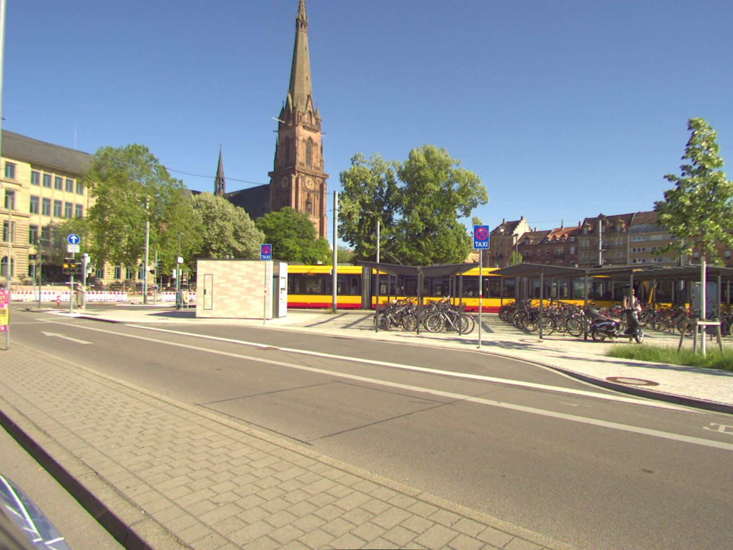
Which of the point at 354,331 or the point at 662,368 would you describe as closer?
the point at 662,368

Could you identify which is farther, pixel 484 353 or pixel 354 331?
pixel 354 331

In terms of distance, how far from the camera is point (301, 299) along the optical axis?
110 ft

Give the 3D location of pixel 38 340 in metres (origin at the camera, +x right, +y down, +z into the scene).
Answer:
(-9.23, 1.80, 13.16)

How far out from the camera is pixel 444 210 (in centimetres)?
5836

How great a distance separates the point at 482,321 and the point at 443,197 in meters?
43.7

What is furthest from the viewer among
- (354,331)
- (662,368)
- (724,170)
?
(354,331)

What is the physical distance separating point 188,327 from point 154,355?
9.16m

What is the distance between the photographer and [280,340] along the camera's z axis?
46.2ft

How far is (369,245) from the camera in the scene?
63.9 meters

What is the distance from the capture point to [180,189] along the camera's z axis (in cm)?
6743

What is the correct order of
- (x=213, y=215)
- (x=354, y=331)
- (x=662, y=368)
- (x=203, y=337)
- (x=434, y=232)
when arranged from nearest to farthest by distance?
(x=662, y=368) < (x=203, y=337) < (x=354, y=331) < (x=434, y=232) < (x=213, y=215)

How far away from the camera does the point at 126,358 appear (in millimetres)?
9714

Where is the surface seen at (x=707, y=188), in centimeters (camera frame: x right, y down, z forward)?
(836, -205, 1096)

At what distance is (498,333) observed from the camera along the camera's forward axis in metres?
17.3

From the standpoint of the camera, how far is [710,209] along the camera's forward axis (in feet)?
34.7

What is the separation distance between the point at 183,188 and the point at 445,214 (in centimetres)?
3808

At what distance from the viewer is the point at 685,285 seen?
78.9 feet

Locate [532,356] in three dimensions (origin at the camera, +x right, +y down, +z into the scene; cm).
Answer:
(396, 188, 1078)

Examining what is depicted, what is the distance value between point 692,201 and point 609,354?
412 cm

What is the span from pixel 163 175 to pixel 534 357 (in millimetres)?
65784

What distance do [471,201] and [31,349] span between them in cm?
5506
